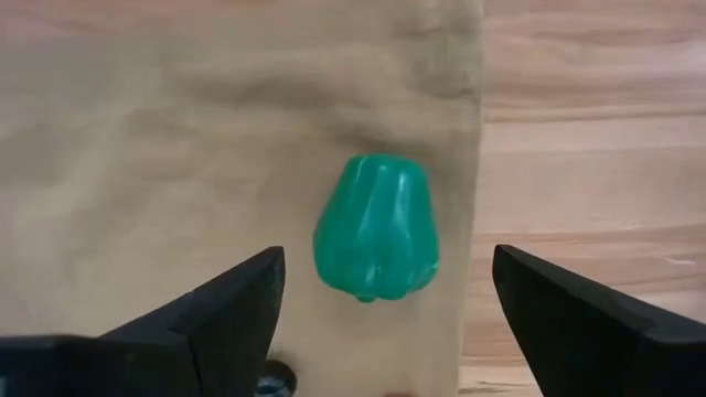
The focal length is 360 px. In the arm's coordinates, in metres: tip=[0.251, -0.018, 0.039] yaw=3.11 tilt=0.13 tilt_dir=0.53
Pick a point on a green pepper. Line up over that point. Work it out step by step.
Green pepper: at (376, 229)
Going straight down, the gripper lands at: (396, 223)
Offset right in the picture ≈ -0.007 m
Offset up in the picture ≈ -0.002 m
Picture right, in the arm's axes = (cos(yaw), sin(yaw)) = (cos(3.11), sin(3.11)) = (-1.000, 0.032)
Picture up, in the arm's axes = (-sin(yaw), cos(yaw)) = (-0.032, -1.000)
Move = offset right · picture right + offset up · picture up = -0.007 · (-1.000, 0.032) + (-0.002) · (-0.032, -1.000) = (0.007, 0.002) m
New position = tip + move = (0.251, -0.018) + (0.007, 0.002) = (0.258, -0.016) m
Length of the move = √(0.007² + 0.002²) = 0.007 m
Lined up to begin with (within 0.02 m)? 0.007 < 0.02, so yes
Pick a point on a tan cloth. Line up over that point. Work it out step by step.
Tan cloth: at (166, 121)
Going straight down, the gripper lands at: (396, 223)
Offset right in the picture ≈ -0.100 m
Offset up in the picture ≈ 0.030 m
Picture right, in the arm's axes = (cos(yaw), sin(yaw)) = (cos(3.11), sin(3.11)) = (-1.000, 0.032)
Picture up, in the arm's axes = (-sin(yaw), cos(yaw)) = (-0.032, -1.000)
Move = offset right · picture right + offset up · picture up = -0.100 · (-1.000, 0.032) + 0.030 · (-0.032, -1.000) = (0.099, -0.033) m
New position = tip + move = (0.251, -0.018) + (0.099, -0.033) = (0.350, -0.051) m
Length of the move = √(0.099² + (-0.033)²) = 0.104 m
Lined up to begin with (within 0.02 m)? 0.104 ≥ 0.02, so no
